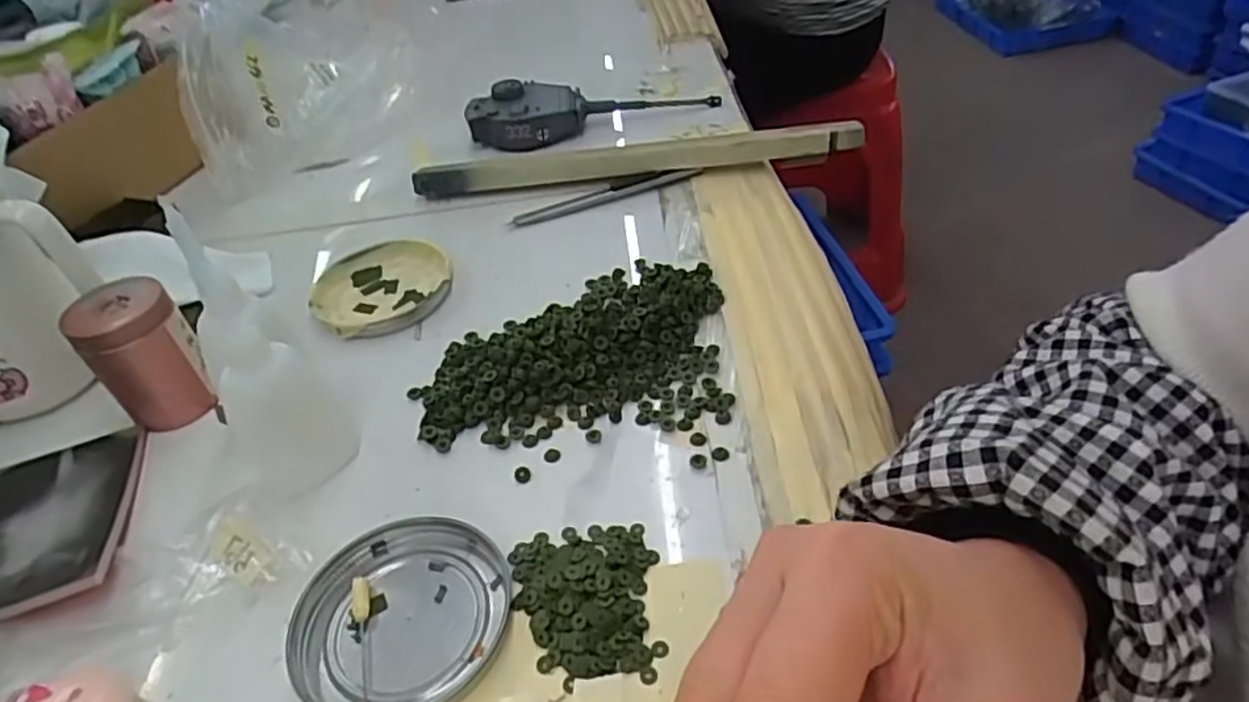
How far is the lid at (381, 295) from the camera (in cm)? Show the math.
Opposite edges: (311, 311), (452, 265)
True size across the view ≈ 8.7 cm
Size in pixels = √((452 - 311)² + (311 - 265)²) = 148 px
Focal length ≈ 740 px
Distance from the camera = focal length · true size / size in pixels = 740 · 8.7 / 148 = 43.5 cm
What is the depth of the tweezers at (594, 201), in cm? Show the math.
Opposite edges: (509, 224), (699, 169)
True size across the view ≈ 13.0 cm
Size in pixels = √((699 - 509)² + (224 - 169)²) = 198 px
Distance from the camera = focal length · true size / size in pixels = 740 · 13.0 / 198 = 48.6 cm
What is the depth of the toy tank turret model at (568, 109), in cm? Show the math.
Opposite edges: (465, 106), (720, 105)
True size across the view ≈ 19.5 cm
Size in pixels = √((720 - 465)² + (106 - 105)²) = 255 px
Distance from the camera = focal length · true size / size in pixels = 740 · 19.5 / 255 = 56.6 cm
